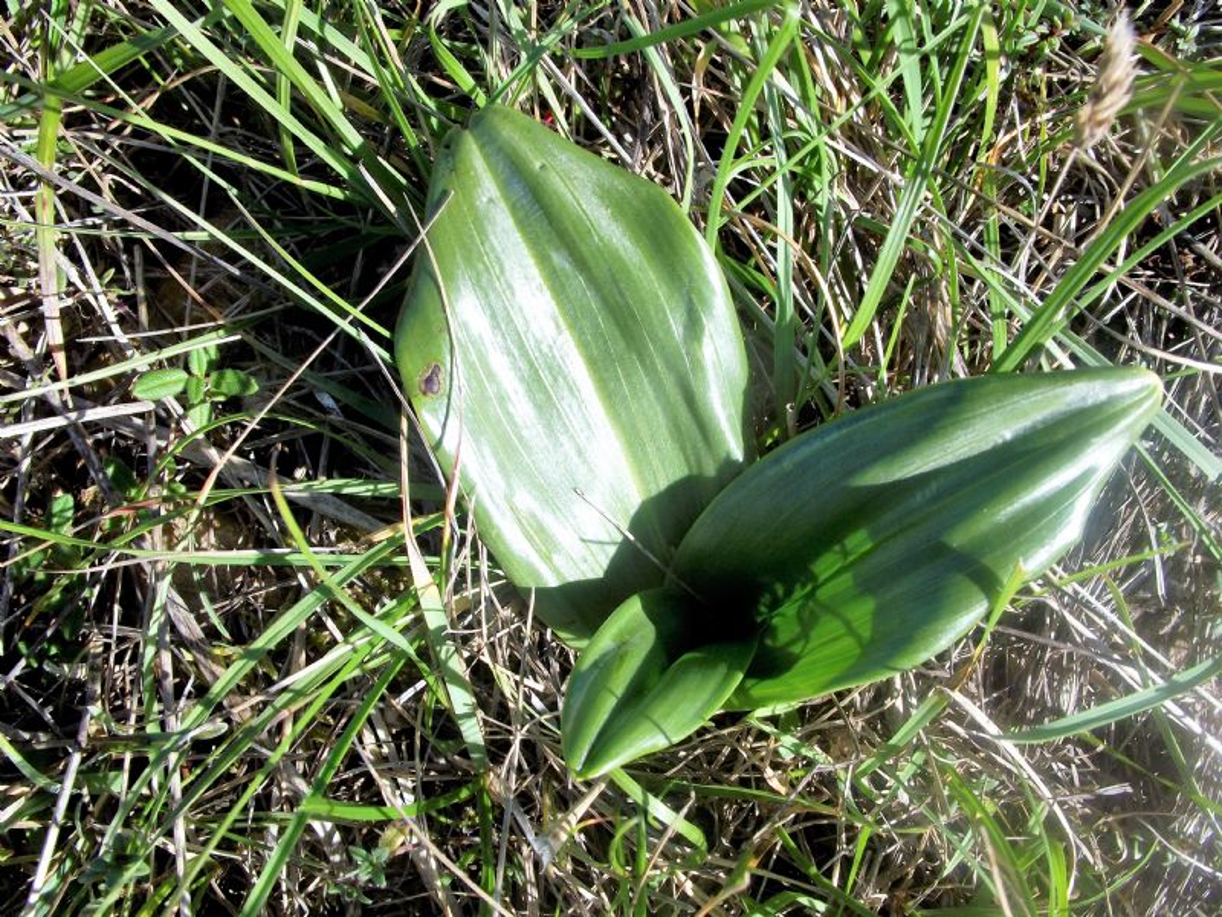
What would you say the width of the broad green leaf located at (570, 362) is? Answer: 8.2 cm
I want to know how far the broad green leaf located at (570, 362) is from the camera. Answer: 38.2 cm
